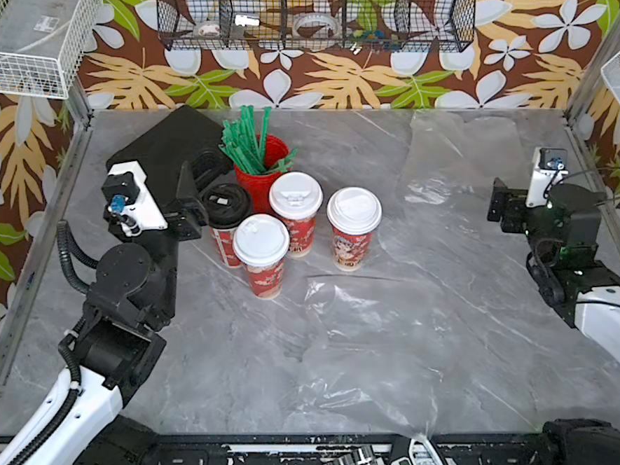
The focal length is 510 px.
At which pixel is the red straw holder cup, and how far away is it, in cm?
(274, 148), 98.1 cm
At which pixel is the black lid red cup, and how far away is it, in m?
(223, 205), 0.849 m
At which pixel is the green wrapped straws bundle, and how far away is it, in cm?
(247, 148), 97.0 cm
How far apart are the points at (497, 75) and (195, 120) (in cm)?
70.0
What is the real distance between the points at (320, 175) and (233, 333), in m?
0.38
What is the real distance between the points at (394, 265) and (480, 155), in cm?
31.3
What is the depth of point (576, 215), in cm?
63.2
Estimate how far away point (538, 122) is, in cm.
121.7
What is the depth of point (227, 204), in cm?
84.9
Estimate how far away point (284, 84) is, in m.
1.21
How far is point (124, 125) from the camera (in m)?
1.21
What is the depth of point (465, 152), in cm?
110.0
